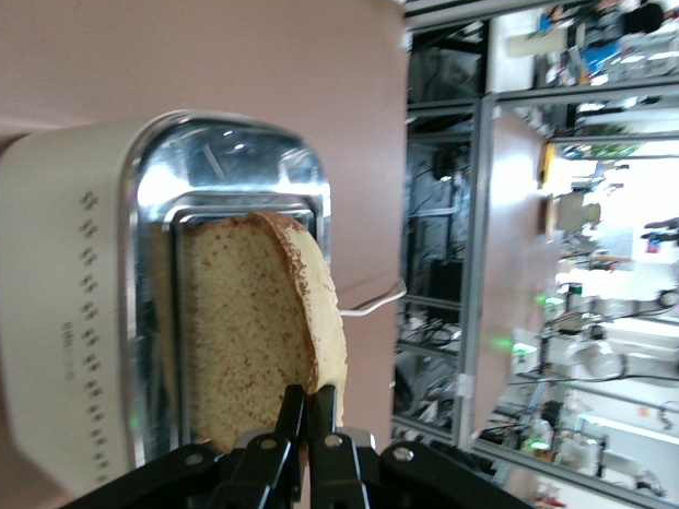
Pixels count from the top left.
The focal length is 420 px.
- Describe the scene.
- A black gripper is at a slice of bread sticking out of a cream and chrome toaster on a brownish surface. Behind it is a busy workspace with metal frames, cables, another table and robot arms. The view is turned sideways.
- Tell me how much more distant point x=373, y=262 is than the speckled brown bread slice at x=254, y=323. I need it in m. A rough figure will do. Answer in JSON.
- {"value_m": 0.56}
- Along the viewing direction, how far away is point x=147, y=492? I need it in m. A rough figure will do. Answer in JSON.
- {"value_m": 0.10}
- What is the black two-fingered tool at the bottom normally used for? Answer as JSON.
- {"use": "gripping and holding objects"}
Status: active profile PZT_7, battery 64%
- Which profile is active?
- PZT_7
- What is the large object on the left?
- A cream and chrome toaster
